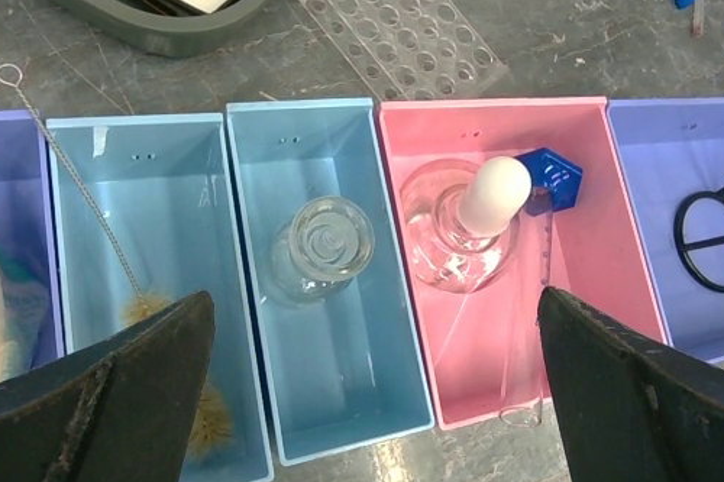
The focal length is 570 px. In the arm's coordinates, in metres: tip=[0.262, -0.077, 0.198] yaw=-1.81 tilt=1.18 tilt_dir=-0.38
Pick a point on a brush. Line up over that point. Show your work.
Brush: pixel (210, 432)
Where the gripper would land: (278, 352)
Offset right in the picture ≈ -0.034 m
Offset up in the picture ≈ -0.041 m
Picture right, in the arm's axes = (cos(yaw), sin(yaw)) = (cos(-1.81), sin(-1.81)) = (-0.237, -0.972)
Picture up, in the arm's axes = (-sin(yaw), cos(yaw)) = (0.972, -0.237)
Move = offset right * picture right + offset up * picture up = -0.034 * (-0.237, -0.972) + (-0.041) * (0.972, -0.237) = (-0.032, 0.043) m
Target = tip + move = (0.262, -0.077) + (-0.032, 0.043) = (0.230, -0.034) m
Length of the move = sqrt((-0.032)^2 + 0.043^2) = 0.054 m
Lined up before moving (within 0.02 m)? 0.054 >= 0.02, so no
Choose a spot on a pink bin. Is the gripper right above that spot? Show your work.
Pink bin: pixel (471, 332)
Where the gripper would land: (278, 352)
Offset right in the picture ≈ 0.121 m
Offset up in the picture ≈ 0.014 m
Picture right, in the arm's axes = (cos(yaw), sin(yaw)) = (cos(-1.81), sin(-1.81)) = (-0.237, -0.972)
Picture up, in the arm's axes = (-sin(yaw), cos(yaw)) = (0.972, -0.237)
Move = offset right * picture right + offset up * picture up = 0.121 * (-0.237, -0.972) + 0.014 * (0.972, -0.237) = (-0.015, -0.121) m
Target = tip + move = (0.262, -0.077) + (-0.015, -0.121) = (0.247, -0.198) m
Length of the move = sqrt((-0.015)^2 + (-0.121)^2) = 0.122 m
Lined up (within 0.02 m)? 0.122 >= 0.02, so no
